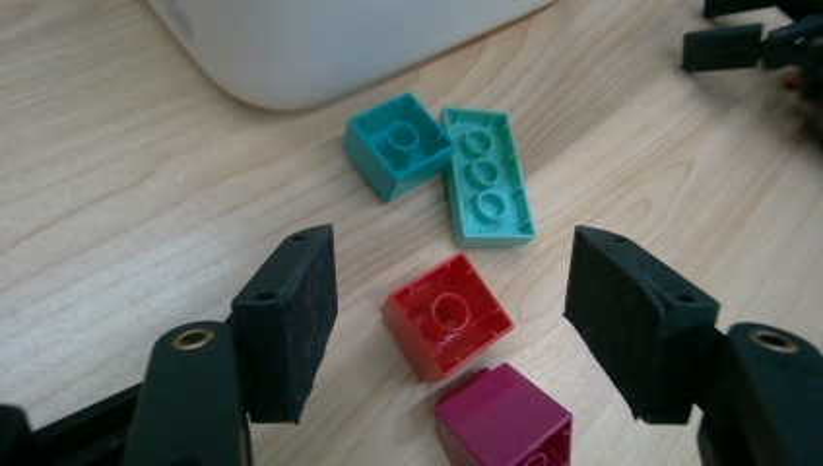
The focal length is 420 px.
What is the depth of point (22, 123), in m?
0.151
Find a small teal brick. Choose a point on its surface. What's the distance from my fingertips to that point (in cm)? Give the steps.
Where the fingertips would meet: at (447, 261), depth ≈ 11.4 cm
Small teal brick: at (398, 146), depth ≈ 17.3 cm
Ahead = object depth - fingertip depth = 17.3 - 11.4 = 5.9 cm
Right of the fingertips ≈ -1.5 cm
Down from the fingertips ≈ -4.3 cm
Straight-line distance = √(ahead² + right² + down²) = √(5.9² + (-1.5)² + (-4.3)²) = 7.5 cm
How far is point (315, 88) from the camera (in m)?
0.164
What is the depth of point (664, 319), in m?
0.068
